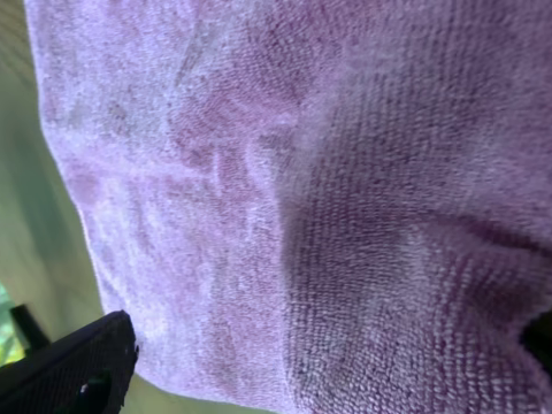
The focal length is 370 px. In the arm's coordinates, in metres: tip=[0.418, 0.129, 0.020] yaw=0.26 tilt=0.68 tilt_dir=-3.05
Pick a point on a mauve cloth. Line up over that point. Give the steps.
Mauve cloth: at (351, 165)
Going straight down, the gripper lands at: (305, 342)
Error right in the picture ≈ 0.006 m
Error up in the picture ≈ 0.045 m
Picture right, in the arm's axes = (cos(yaw), sin(yaw)) = (cos(0.26), sin(0.26)) = (0.966, 0.257)
Picture up, in the arm's axes = (-sin(yaw), cos(yaw)) = (-0.257, 0.966)
Move = error right × picture right + error up × picture up = 0.006 × (0.966, 0.257) + 0.045 × (-0.257, 0.966) = (-0.006, 0.045) m
Goal = tip + move = (0.418, 0.129) + (-0.006, 0.045) = (0.412, 0.174) m
Length of the move = √((-0.006)² + 0.045²) = 0.045 m
Lined up to begin with (within 0.02 m)? 0.045 ≥ 0.02, so no
